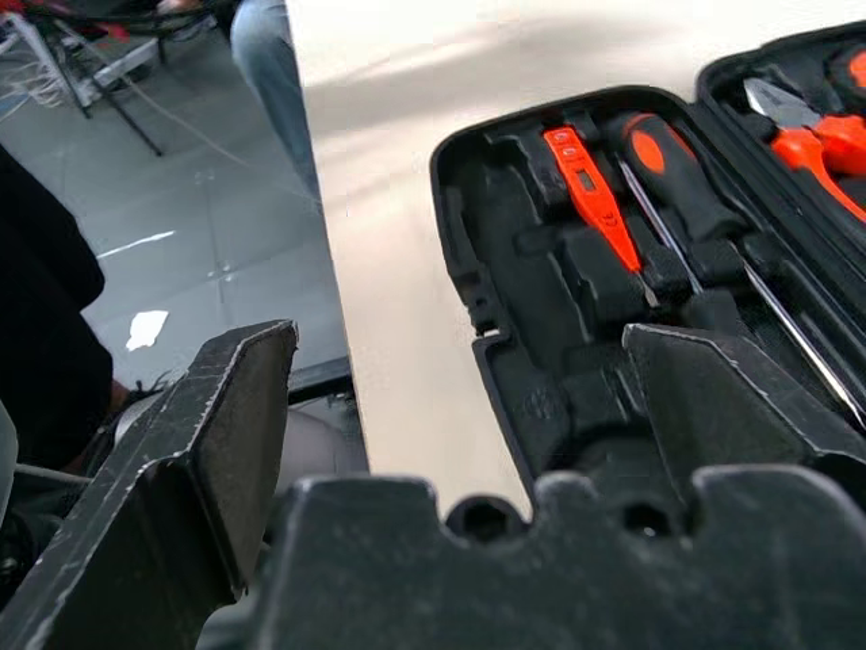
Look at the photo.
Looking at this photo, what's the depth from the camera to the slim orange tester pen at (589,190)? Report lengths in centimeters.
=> 25.8 centimeters.
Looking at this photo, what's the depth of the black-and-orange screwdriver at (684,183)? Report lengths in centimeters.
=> 24.7 centimeters.
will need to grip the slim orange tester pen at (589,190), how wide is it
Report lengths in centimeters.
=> 1.9 centimeters.
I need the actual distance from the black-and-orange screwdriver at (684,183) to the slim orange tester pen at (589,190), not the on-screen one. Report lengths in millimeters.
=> 42 millimeters.
